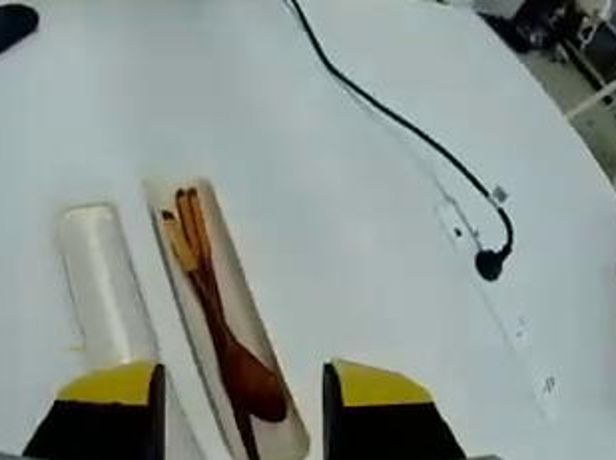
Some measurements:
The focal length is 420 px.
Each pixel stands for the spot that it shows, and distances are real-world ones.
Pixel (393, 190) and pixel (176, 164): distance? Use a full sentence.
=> In the real scene, pixel (393, 190) and pixel (176, 164) are separated by 0.24 metres, point to point.
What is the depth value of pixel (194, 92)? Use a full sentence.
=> Relative to the camera, pixel (194, 92) sits at a depth of 0.42 metres.
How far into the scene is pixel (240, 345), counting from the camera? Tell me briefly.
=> In camera coordinates, pixel (240, 345) has a depth of 0.30 metres.
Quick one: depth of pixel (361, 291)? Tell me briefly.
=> The distance from the camera to pixel (361, 291) is 0.38 metres.
